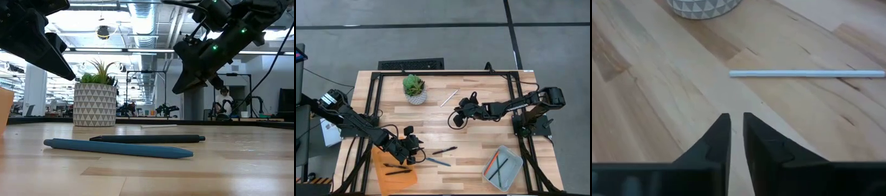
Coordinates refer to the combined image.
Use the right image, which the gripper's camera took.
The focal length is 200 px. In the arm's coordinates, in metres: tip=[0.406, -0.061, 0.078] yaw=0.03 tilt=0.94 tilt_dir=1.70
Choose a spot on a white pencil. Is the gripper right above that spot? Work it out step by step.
White pencil: at (807, 73)
Spot straight below the gripper: (742, 158)
Offset right in the image ≈ 0.076 m
Offset up in the image ≈ 0.088 m
Image right, in the arm's axes = (cos(yaw), sin(yaw)) = (cos(0.03), sin(0.03)) = (1.000, 0.030)
Image up, in the arm's axes = (-sin(yaw), cos(yaw)) = (-0.030, 1.000)
Move = offset right × image right + offset up × image up = 0.076 × (1.000, 0.030) + 0.088 × (-0.030, 1.000) = (0.073, 0.090) m
New position = tip + move = (0.406, -0.061) + (0.073, 0.090) = (0.479, 0.029) m
Distance to move = √(0.073² + 0.090²) = 0.116 m
Lined up (within 0.02 m)? 0.116 ≥ 0.02, so no
